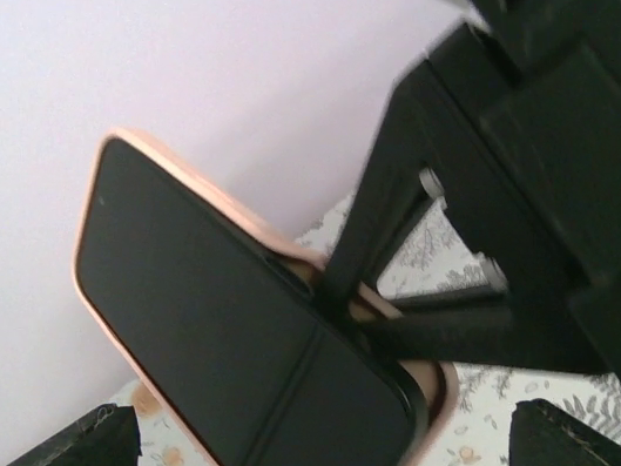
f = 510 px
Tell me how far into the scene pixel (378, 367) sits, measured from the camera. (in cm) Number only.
12.2
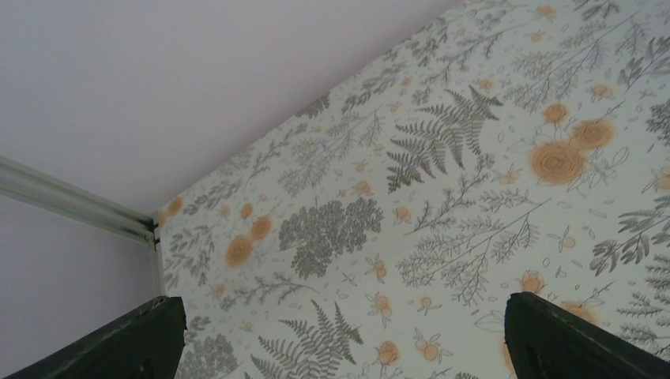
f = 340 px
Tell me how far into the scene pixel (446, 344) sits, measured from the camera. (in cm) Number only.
29.4
